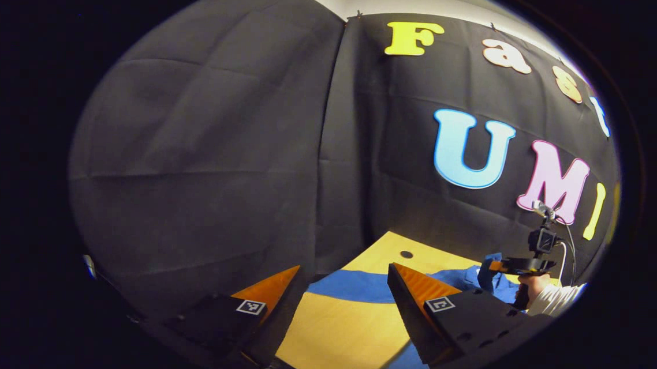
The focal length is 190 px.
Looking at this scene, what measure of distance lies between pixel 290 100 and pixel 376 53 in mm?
520

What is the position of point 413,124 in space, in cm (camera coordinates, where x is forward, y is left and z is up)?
(66.0, -34.2, 28.4)

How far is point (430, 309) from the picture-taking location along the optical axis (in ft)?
0.190

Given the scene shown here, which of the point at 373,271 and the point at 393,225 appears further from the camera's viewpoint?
the point at 393,225

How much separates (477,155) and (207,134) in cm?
94.9

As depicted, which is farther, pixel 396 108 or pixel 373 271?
pixel 396 108

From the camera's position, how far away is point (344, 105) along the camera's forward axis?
81.4 centimetres

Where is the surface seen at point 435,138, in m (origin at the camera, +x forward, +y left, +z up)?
(0.611, -0.410, 0.210)

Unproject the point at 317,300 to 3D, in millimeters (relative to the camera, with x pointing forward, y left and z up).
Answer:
(387, 36, -338)

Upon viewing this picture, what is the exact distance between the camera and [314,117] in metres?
0.799

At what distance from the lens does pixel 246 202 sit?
65.3 cm

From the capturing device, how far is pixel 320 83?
761 millimetres

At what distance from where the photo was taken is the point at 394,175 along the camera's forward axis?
2.537 feet

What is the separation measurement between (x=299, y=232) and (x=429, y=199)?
2.082 feet

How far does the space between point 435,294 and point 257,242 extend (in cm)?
76.1

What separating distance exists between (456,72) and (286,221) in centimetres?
106.0

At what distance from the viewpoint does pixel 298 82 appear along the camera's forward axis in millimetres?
682

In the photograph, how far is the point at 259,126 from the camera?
2.052ft

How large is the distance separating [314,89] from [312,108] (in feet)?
0.352

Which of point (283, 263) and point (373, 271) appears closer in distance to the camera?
point (373, 271)

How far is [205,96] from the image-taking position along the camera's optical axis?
442 mm
